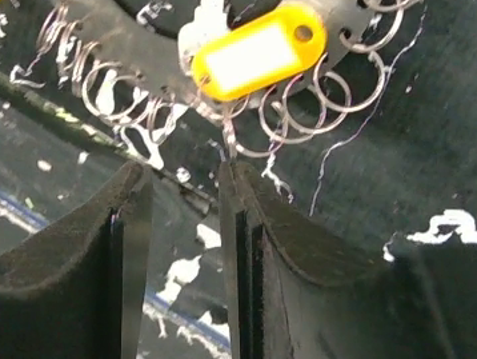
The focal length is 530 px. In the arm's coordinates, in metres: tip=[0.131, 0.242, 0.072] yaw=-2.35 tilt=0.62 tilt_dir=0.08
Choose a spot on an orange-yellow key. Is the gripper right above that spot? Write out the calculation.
Orange-yellow key: at (280, 44)
Spot straight below the gripper: (231, 97)
Error right in the image ≈ 0.016 m
Error up in the image ≈ 0.023 m
Image right, in the arm's axes = (cos(yaw), sin(yaw)) = (cos(-2.35), sin(-2.35)) = (-0.703, -0.711)
Image up, in the arm's axes = (-sin(yaw), cos(yaw)) = (0.711, -0.703)
Move = error right × image right + error up × image up = 0.016 × (-0.703, -0.711) + 0.023 × (0.711, -0.703) = (0.005, -0.028) m
New position = tip + move = (0.131, 0.242) + (0.005, -0.028) = (0.136, 0.214) m
Distance to move = √(0.005² + (-0.028)²) = 0.028 m
Lined up (within 0.02 m)? 0.028 ≥ 0.02, so no
